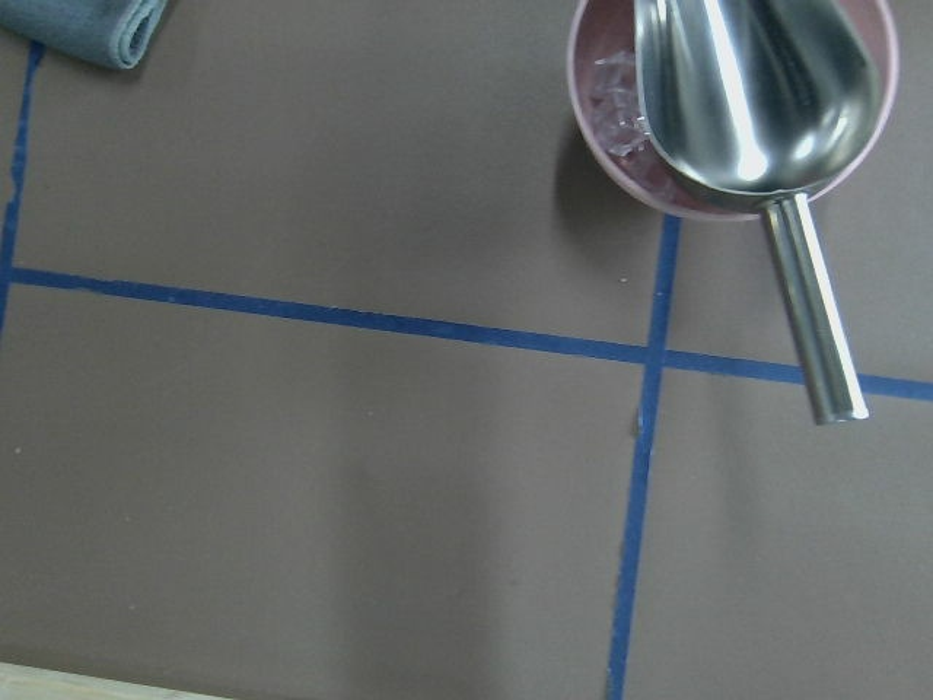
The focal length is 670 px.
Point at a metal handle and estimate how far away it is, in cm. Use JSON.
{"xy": [837, 400], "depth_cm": 26.1}
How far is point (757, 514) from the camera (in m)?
0.371
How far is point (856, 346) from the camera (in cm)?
36.9
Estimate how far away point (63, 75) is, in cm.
41.9
